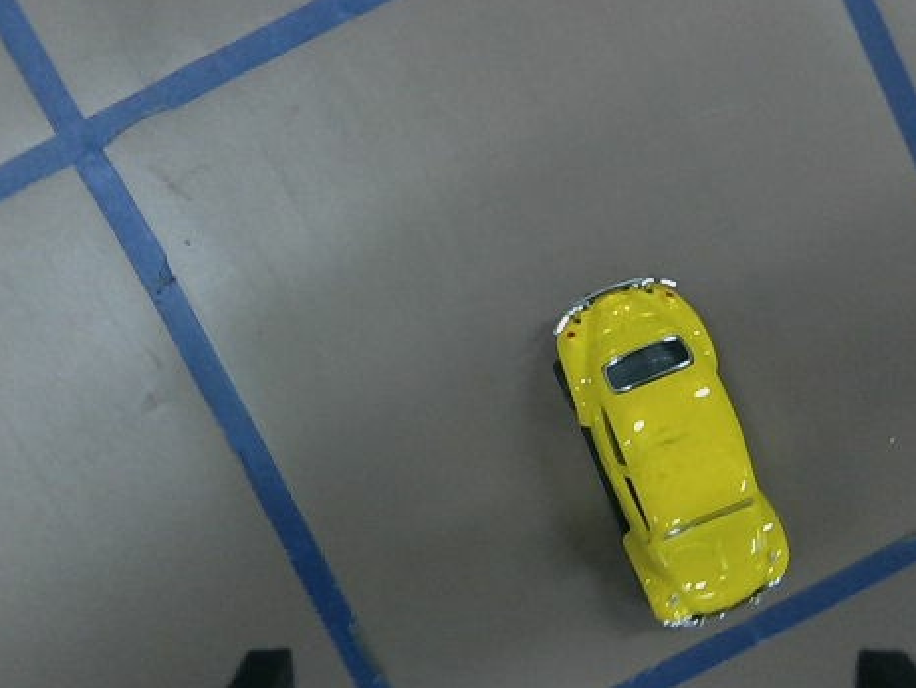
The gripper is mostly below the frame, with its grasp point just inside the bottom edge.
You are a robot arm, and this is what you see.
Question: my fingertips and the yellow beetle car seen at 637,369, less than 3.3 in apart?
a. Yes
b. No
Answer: b

